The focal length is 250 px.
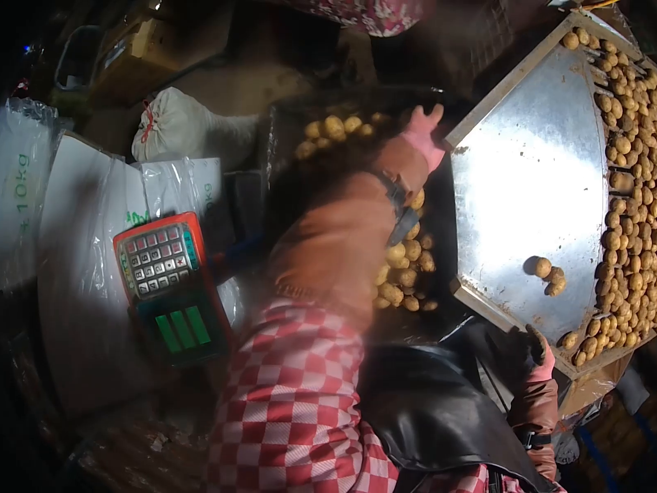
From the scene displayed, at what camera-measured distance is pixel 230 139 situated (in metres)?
0.992

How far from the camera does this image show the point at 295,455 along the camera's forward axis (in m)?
0.103

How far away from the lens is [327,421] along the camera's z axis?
0.127 meters

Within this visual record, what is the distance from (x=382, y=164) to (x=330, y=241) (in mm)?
179

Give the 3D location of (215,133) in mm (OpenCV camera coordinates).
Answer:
(-473, -452, 884)

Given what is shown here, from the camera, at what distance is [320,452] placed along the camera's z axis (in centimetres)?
10.9

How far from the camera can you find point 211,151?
88.9 cm

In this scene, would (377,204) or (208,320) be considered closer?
(377,204)

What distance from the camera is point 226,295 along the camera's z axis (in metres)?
0.569

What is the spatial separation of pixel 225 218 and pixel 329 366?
57.9 cm

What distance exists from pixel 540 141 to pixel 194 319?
2.351 feet

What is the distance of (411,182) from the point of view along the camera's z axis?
0.342m

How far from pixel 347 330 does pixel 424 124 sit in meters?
0.356

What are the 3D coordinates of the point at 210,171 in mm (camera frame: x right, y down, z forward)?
(-308, -191, 583)

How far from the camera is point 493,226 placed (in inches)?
16.08

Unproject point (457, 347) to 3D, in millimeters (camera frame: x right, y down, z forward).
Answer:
(317, 256, 539)

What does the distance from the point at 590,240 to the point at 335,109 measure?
26.15 inches

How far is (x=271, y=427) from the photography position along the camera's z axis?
116 mm

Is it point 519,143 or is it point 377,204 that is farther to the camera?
point 519,143

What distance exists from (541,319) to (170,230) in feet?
2.520
